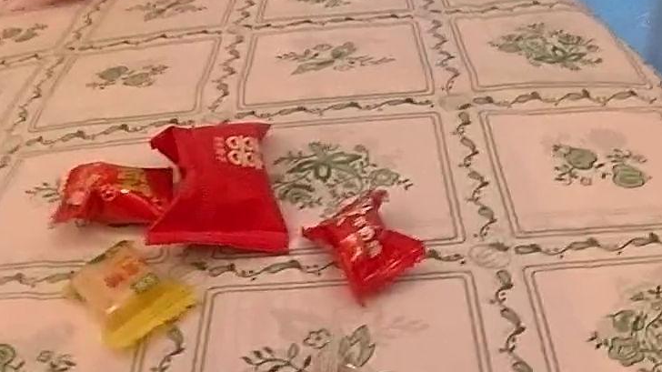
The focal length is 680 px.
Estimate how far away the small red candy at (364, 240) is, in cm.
20.9
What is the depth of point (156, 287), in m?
0.210
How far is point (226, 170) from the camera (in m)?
0.227
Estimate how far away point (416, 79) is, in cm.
29.2
